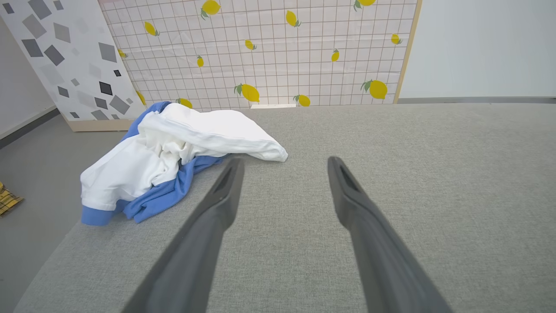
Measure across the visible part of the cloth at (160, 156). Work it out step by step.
Actual size ≈ 25.5 cm
Opposite edges: (82, 190), (250, 119)
Apparent size = √((250 − 82)² + (190 − 119)²) = 182 px
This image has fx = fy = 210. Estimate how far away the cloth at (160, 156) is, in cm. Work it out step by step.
Distance = focal length × actual size ÷ apparent size = 210 × 25.5 ÷ 182 = 29.4 cm
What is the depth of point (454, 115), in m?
0.425
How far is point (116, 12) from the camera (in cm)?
83.6
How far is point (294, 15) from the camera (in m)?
0.811
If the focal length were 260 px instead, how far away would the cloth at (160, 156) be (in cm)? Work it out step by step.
Distance = focal length × actual size ÷ apparent size = 260 × 25.5 ÷ 182 = 36.4 cm
